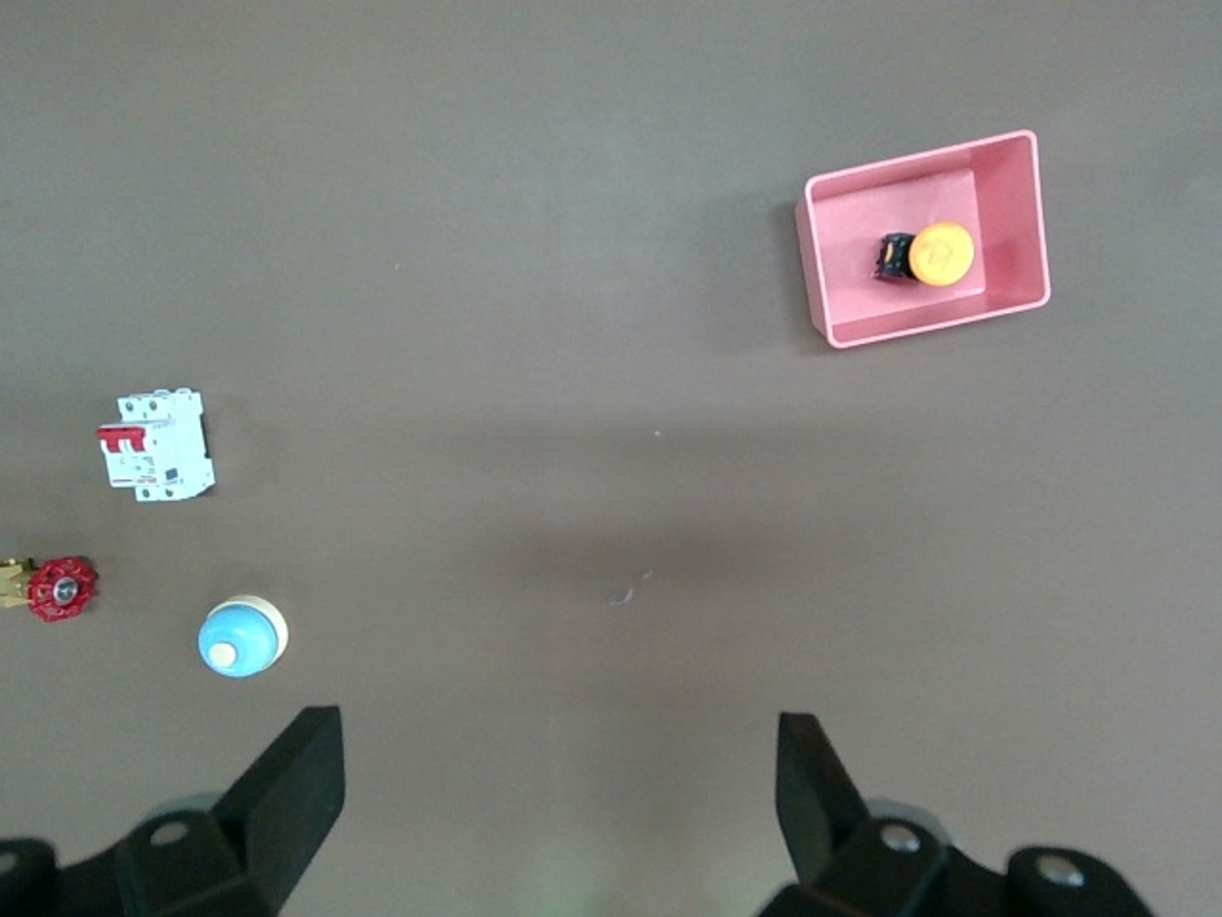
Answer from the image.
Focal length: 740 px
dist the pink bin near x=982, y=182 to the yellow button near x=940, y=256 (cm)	10.5
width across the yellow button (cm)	3.9
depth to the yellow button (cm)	45.7
